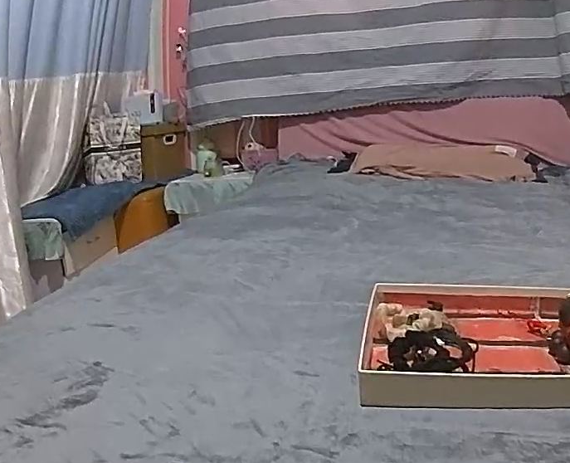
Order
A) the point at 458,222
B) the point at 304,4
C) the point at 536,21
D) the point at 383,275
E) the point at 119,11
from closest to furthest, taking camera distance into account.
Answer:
the point at 383,275 < the point at 458,222 < the point at 536,21 < the point at 304,4 < the point at 119,11

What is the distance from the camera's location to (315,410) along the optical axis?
0.426 m

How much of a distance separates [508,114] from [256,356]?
1757 millimetres

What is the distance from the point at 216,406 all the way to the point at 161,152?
2.070 m

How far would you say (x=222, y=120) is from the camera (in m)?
2.259

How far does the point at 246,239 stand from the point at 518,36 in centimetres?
150.1

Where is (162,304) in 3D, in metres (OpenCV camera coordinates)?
(-0.175, 0.097, 0.703)

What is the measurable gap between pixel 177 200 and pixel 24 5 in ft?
3.571

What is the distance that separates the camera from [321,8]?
2.030m

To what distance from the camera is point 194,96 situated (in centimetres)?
229.8

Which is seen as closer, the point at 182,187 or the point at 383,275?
the point at 383,275

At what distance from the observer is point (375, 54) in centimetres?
200.7

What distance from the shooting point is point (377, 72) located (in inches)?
79.58

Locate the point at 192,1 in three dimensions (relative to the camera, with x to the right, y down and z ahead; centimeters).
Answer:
(-47.4, -107.1, 220.6)

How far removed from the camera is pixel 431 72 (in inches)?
77.11

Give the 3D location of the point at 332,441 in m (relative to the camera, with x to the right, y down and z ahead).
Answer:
(0.033, 0.165, 0.380)

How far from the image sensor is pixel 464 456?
0.340m

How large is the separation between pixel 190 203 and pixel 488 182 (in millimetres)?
1211

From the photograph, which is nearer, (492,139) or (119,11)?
(492,139)

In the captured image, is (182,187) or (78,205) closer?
(78,205)

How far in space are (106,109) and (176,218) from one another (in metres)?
0.639

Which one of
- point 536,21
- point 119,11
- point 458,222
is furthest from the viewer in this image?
point 119,11

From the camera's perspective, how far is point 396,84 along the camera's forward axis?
2.010m
